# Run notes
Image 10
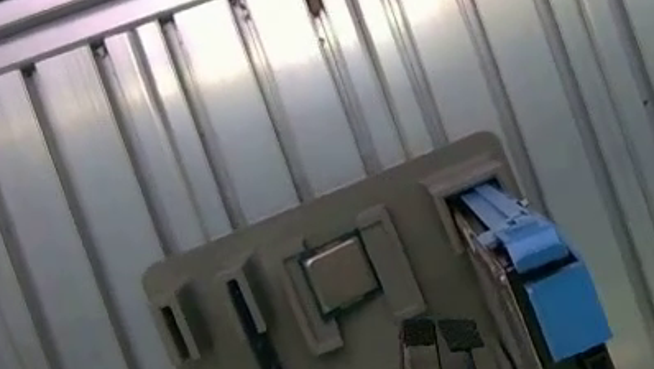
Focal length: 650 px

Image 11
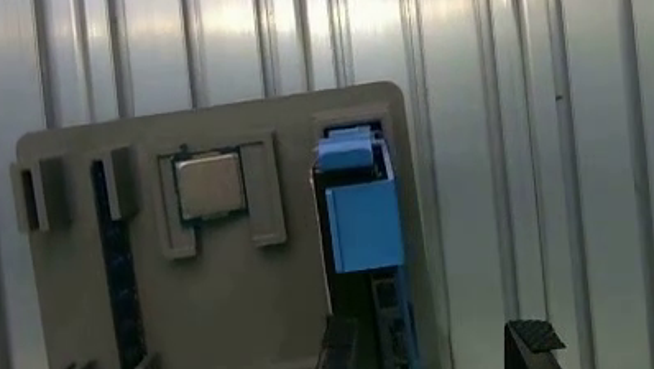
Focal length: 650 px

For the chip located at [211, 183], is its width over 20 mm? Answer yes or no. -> yes
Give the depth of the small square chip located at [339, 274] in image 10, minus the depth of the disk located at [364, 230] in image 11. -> 144 mm
